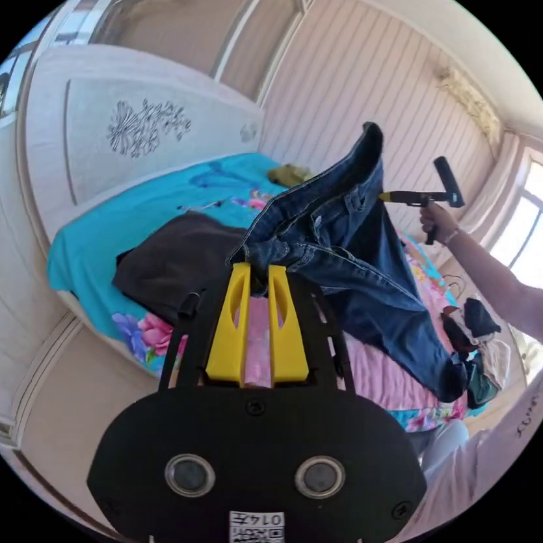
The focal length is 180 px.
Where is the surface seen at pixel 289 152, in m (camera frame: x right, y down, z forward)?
(0.264, -1.621, 2.186)

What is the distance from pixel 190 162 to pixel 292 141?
1.701 m

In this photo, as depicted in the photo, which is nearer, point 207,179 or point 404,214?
point 207,179

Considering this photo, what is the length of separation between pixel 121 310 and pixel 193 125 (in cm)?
109.0

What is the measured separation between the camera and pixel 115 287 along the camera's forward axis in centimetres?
37.1

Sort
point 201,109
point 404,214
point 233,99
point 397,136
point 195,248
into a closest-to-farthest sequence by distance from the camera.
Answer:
point 195,248
point 201,109
point 233,99
point 397,136
point 404,214

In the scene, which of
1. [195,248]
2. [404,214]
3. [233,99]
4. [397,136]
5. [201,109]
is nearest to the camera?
[195,248]

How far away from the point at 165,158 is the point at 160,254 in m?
0.690

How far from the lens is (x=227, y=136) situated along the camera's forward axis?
50.40 inches

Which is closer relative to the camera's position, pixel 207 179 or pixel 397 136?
pixel 207 179

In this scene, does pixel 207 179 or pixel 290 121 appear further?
pixel 290 121

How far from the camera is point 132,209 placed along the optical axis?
57.0 centimetres

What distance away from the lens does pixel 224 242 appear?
1.855 feet

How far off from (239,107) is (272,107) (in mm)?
975

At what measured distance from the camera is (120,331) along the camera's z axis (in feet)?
1.058

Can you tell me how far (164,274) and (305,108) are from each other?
2577 millimetres

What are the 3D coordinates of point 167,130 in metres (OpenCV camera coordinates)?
(-0.522, -0.709, 0.661)

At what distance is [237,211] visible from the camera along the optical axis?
90.3cm

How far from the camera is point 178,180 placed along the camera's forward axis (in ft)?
2.846

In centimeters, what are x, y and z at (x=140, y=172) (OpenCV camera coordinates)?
(-60.6, -45.5, 64.1)

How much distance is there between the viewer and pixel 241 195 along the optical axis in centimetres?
105.6

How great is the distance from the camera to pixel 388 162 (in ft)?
6.316

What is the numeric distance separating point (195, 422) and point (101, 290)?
1.684 feet
